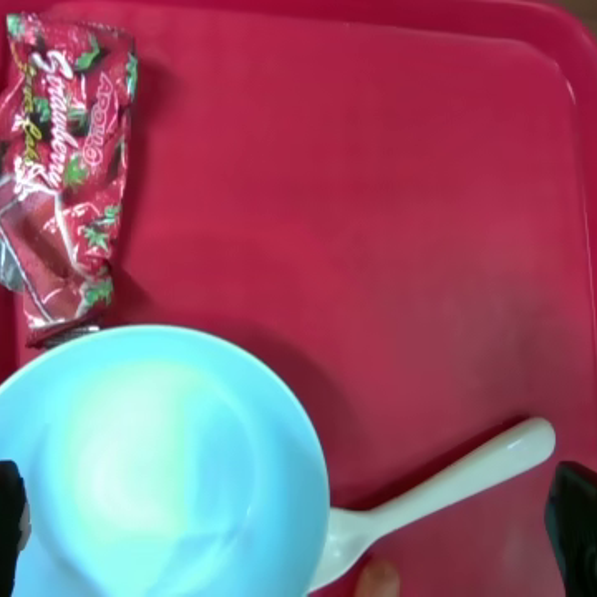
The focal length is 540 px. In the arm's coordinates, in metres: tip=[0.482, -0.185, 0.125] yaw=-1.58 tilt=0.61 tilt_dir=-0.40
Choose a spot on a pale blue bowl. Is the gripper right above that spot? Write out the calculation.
Pale blue bowl: pixel (148, 423)
Where the gripper would land: (205, 412)
Offset right in the image ~ -0.022 m
Offset up in the image ~ -0.004 m
Image right, in the arm's axes = (cos(yaw), sin(yaw)) = (cos(-1.58), sin(-1.58)) = (-0.009, -1.000)
Image up, in the arm's axes = (-sin(yaw), cos(yaw)) = (1.000, -0.009)
Move = offset right * image right + offset up * image up = -0.022 * (-0.009, -1.000) + (-0.004) * (1.000, -0.009) = (-0.004, 0.022) m
Goal = tip + move = (0.482, -0.185) + (-0.004, 0.022) = (0.478, -0.163) m
Length of the move = sqrt((-0.004)**2 + 0.022**2) = 0.022 m
Lined up (within 0.02 m)? 0.022 >= 0.02, so no
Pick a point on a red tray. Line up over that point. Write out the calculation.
Red tray: pixel (380, 226)
Where the gripper would land: (205, 412)
Offset right in the image ~ 0.078 m
Offset up in the image ~ 0.083 m
Image right, in the arm's axes = (cos(yaw), sin(yaw)) = (cos(-1.58), sin(-1.58)) = (-0.009, -1.000)
Image up, in the arm's axes = (-sin(yaw), cos(yaw)) = (1.000, -0.009)
Move = offset right * image right + offset up * image up = 0.078 * (-0.009, -1.000) + 0.083 * (1.000, -0.009) = (0.082, -0.079) m
Goal = tip + move = (0.482, -0.185) + (0.082, -0.079) = (0.564, -0.264) m
Length of the move = sqrt(0.082**2 + (-0.079)**2) = 0.114 m
Lined up before the move (within 0.02 m)? 0.114 >= 0.02, so no
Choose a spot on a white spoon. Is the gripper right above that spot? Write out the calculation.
White spoon: pixel (516, 450)
Where the gripper would land: (205, 412)
Offset right in the image ~ 0.143 m
Offset up in the image ~ -0.020 m
Image right, in the arm's axes = (cos(yaw), sin(yaw)) = (cos(-1.58), sin(-1.58)) = (-0.009, -1.000)
Image up, in the arm's axes = (-sin(yaw), cos(yaw)) = (1.000, -0.009)
Move = offset right * image right + offset up * image up = 0.143 * (-0.009, -1.000) + (-0.020) * (1.000, -0.009) = (-0.021, -0.143) m
Goal = tip + move = (0.482, -0.185) + (-0.021, -0.143) = (0.461, -0.328) m
Length of the move = sqrt((-0.021)**2 + (-0.143)**2) = 0.145 m
Lined up (within 0.02 m)? 0.145 >= 0.02, so no
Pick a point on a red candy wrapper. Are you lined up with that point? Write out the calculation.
Red candy wrapper: pixel (52, 125)
Where the gripper would land: (205, 412)
Offset right in the image ~ -0.061 m
Offset up in the image ~ 0.106 m
Image right, in the arm's axes = (cos(yaw), sin(yaw)) = (cos(-1.58), sin(-1.58)) = (-0.009, -1.000)
Image up, in the arm's axes = (-sin(yaw), cos(yaw)) = (1.000, -0.009)
Move = offset right * image right + offset up * image up = -0.061 * (-0.009, -1.000) + 0.106 * (1.000, -0.009) = (0.107, 0.060) m
Goal = tip + move = (0.482, -0.185) + (0.107, 0.060) = (0.589, -0.125) m
Length of the move = sqrt(0.107**2 + 0.060**2) = 0.123 m
Lined up (within 0.02 m)? 0.123 >= 0.02, so no
